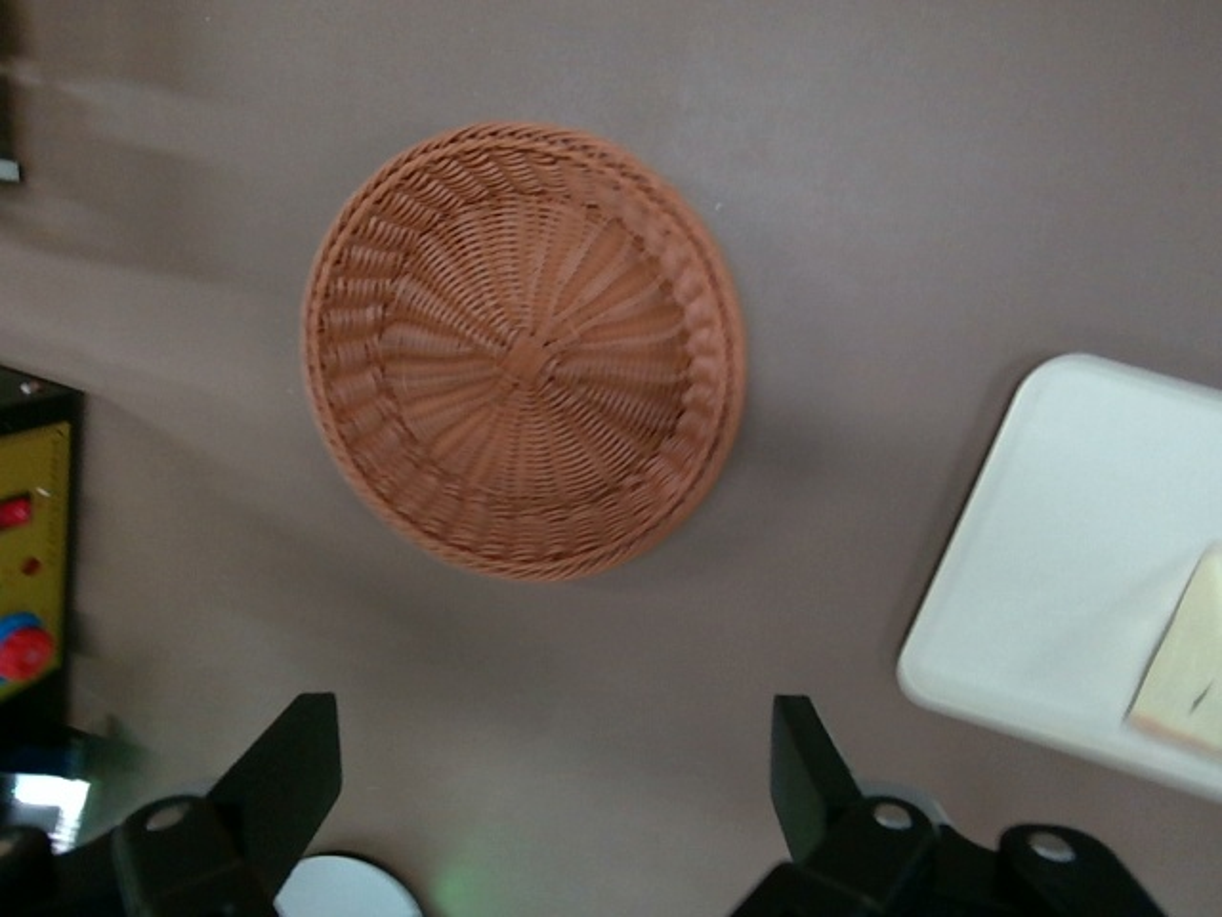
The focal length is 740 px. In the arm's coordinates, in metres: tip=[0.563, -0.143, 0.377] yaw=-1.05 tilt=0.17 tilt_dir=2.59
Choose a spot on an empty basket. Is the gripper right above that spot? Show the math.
Empty basket: at (526, 352)
Where the gripper would land: (674, 416)
Offset right in the image ≈ -0.103 m
Offset up in the image ≈ 0.043 m
Image right, in the arm's axes = (cos(yaw), sin(yaw)) = (cos(-1.05), sin(-1.05)) = (0.498, -0.867)
Image up, in the arm's axes = (-sin(yaw), cos(yaw)) = (0.867, 0.498)
Move = offset right · image right + offset up · image up = -0.103 · (0.498, -0.867) + 0.043 · (0.867, 0.498) = (-0.014, 0.111) m
Target = tip + move = (0.563, -0.143) + (-0.014, 0.111) = (0.549, -0.032) m
Distance to move = √((-0.014)² + 0.111²) = 0.112 m
Lined up (within 0.02 m)? 0.112 ≥ 0.02, so no
